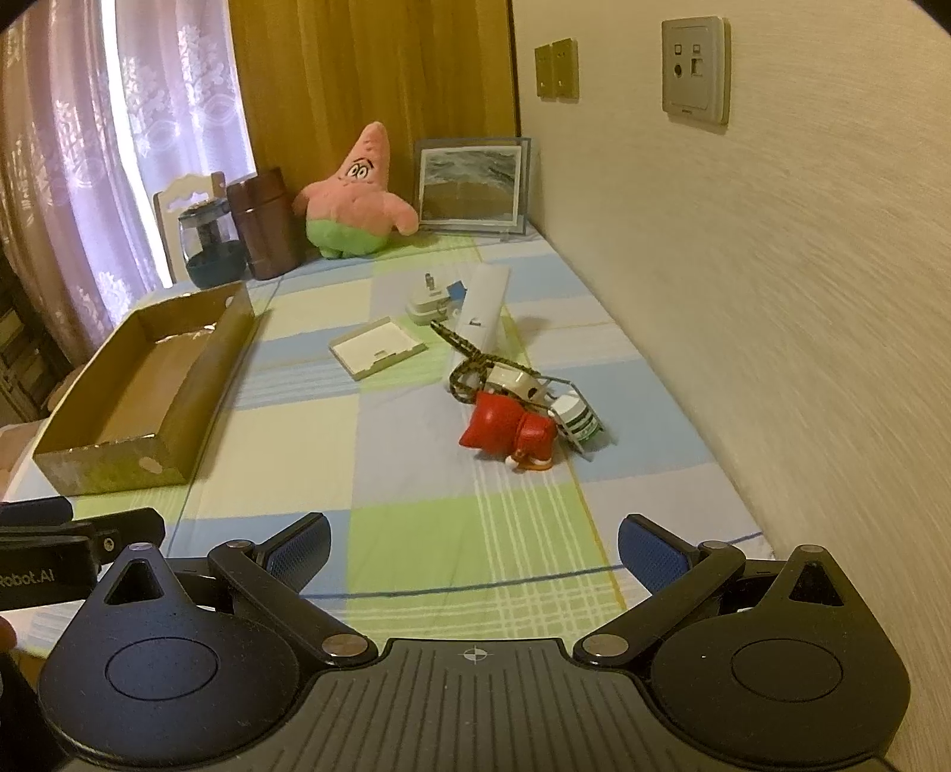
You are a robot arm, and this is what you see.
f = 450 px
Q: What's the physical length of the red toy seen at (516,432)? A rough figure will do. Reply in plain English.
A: Looks like 65 millimetres.
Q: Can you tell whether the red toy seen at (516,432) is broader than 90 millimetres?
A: no
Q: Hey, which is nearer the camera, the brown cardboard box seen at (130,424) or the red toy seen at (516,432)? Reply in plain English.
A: That's the red toy.
